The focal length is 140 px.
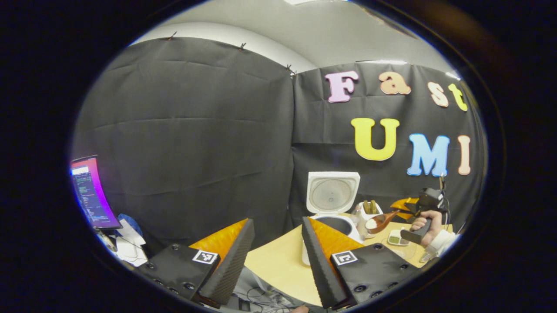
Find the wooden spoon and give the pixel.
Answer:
(379,221)

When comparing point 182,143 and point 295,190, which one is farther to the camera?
point 295,190

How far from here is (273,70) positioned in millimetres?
1083

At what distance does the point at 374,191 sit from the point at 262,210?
2.899 feet

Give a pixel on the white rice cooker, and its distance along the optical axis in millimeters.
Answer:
[319, 216], 666 millimeters

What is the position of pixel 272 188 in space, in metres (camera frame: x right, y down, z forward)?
(-0.054, 0.282, 1.111)

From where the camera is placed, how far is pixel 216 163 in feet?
2.532

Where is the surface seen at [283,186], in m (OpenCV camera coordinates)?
(0.037, 0.281, 1.197)

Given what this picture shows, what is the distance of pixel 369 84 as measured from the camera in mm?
780

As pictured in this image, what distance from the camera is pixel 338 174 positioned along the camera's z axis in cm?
63.1

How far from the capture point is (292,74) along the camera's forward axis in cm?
131.6

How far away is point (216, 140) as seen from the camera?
76.3 centimetres

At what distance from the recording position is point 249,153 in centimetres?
94.7

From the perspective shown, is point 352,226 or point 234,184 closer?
point 352,226

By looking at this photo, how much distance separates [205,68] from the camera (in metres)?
0.632

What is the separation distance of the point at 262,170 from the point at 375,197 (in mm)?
894

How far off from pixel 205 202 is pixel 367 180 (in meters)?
1.102

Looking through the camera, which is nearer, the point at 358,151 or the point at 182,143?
the point at 182,143

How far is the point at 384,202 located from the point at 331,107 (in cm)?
96.5

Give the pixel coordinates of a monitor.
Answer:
[89,193]
